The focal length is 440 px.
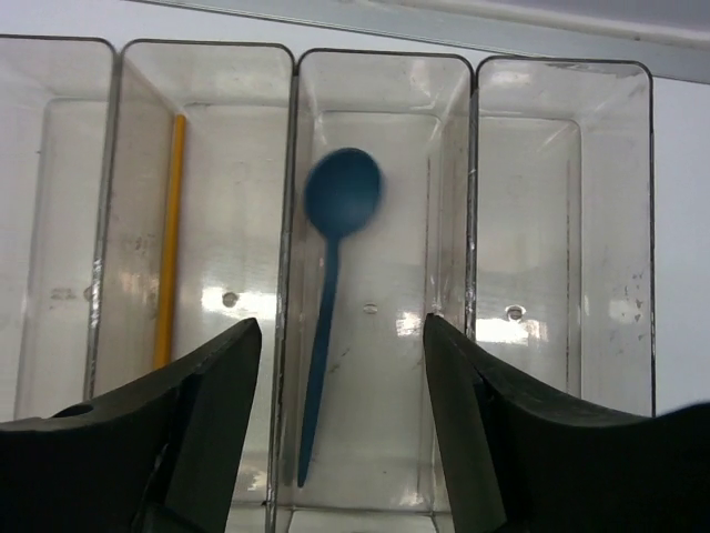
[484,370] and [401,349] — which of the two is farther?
[401,349]

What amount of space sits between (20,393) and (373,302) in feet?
0.66

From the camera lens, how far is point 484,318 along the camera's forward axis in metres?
0.24

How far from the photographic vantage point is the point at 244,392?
0.12 meters

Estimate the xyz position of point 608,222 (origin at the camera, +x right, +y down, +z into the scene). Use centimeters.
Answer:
(13.0, -2.4, 22.4)

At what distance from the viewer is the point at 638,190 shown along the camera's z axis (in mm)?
203

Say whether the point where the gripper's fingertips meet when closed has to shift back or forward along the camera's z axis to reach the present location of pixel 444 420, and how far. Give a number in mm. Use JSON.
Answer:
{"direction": "back", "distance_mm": 35}

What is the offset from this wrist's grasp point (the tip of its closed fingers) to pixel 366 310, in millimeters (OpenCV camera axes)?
(10, 3, 94)

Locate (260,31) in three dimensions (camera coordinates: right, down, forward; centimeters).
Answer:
(-5.8, -14.1, 25.8)

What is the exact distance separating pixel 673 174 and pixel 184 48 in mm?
271

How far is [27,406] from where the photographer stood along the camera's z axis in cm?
23.8

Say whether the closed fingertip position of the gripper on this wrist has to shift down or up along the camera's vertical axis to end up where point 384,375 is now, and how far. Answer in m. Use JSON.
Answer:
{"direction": "down", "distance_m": 0.039}

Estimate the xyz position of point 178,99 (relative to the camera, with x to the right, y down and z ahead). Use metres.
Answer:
(-0.101, -0.096, 0.246)

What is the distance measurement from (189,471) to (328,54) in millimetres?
174

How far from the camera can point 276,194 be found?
0.814ft

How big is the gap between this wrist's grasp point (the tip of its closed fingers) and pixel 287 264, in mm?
50

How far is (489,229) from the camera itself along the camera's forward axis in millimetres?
247

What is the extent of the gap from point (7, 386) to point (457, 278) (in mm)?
249

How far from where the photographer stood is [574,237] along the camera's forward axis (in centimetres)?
24.7

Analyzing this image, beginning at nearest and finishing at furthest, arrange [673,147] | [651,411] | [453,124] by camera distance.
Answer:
[651,411] → [453,124] → [673,147]

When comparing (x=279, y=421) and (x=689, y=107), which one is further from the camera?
(x=689, y=107)

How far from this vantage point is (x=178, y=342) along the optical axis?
0.24 metres

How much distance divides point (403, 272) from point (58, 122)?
0.711 feet

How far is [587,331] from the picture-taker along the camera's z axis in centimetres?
23.8

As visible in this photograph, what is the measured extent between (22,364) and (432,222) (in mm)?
241

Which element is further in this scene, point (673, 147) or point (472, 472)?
point (673, 147)

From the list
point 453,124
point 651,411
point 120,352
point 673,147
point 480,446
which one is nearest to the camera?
point 480,446
